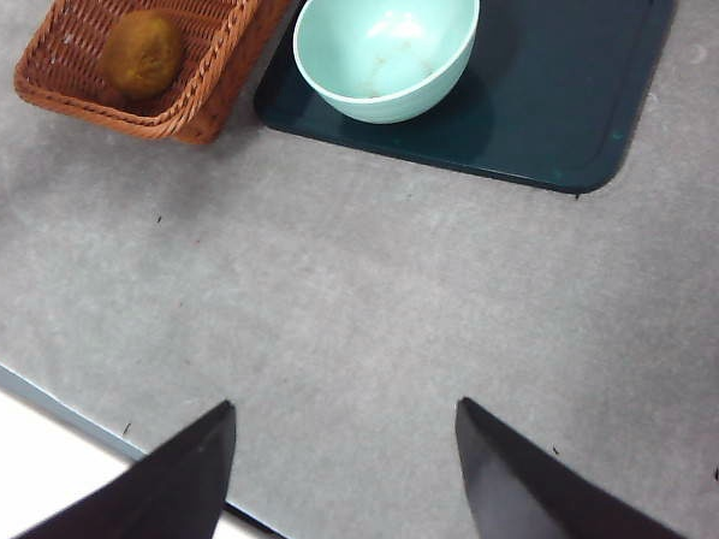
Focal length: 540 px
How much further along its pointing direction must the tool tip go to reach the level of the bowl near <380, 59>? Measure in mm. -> 326 mm.
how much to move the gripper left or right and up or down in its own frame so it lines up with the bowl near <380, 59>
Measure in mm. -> 27 mm to the right and 83 mm up.
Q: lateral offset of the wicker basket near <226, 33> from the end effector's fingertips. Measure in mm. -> 82 mm to the left.
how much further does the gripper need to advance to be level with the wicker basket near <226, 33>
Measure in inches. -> 12.4 in.
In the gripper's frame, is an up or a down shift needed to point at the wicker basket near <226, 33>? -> Up.
